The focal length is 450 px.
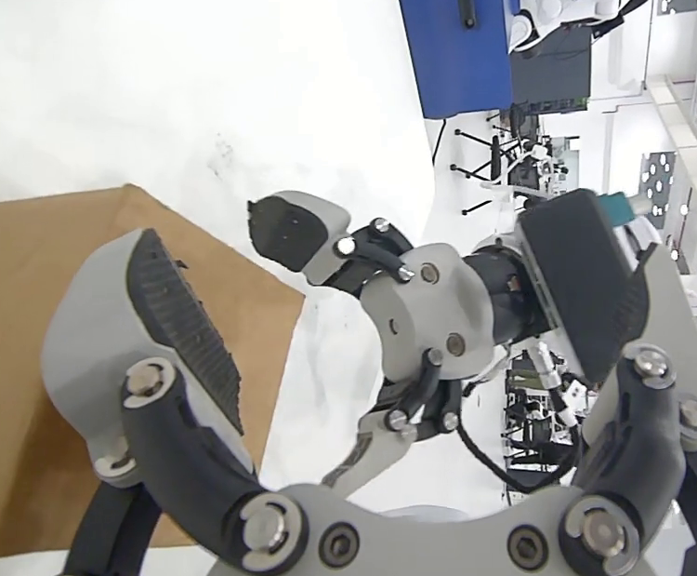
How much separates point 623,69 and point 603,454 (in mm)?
7656

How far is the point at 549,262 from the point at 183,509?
129 mm

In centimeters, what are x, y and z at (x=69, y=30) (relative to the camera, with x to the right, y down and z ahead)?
(-11.1, -10.1, 18.0)

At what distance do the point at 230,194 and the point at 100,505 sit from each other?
0.207 m

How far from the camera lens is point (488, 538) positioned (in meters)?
0.062

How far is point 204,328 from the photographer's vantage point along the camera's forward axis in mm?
104

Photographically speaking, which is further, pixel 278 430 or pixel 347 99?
pixel 347 99

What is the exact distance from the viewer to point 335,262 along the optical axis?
21.6 centimetres

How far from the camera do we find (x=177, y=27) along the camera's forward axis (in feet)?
0.744

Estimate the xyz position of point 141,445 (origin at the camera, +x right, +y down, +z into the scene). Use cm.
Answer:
(-3.1, 2.3, 7.5)

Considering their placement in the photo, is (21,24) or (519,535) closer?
(519,535)

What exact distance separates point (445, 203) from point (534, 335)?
11.099ft

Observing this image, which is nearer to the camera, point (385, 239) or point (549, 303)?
point (549, 303)

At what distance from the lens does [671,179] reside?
5670 mm

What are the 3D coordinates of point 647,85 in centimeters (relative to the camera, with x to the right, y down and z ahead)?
(444.8, -302.3, 569.4)

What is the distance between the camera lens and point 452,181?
12.041 ft

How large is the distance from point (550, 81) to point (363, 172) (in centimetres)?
480.2

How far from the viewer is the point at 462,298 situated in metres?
0.233

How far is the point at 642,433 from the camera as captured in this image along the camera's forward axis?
6.9cm

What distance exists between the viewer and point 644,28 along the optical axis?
533.0cm

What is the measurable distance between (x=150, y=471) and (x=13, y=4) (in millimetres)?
178

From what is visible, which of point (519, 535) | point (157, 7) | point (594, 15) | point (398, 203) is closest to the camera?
point (519, 535)

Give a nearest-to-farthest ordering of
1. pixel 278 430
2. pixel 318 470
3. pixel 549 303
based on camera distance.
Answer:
1. pixel 549 303
2. pixel 278 430
3. pixel 318 470
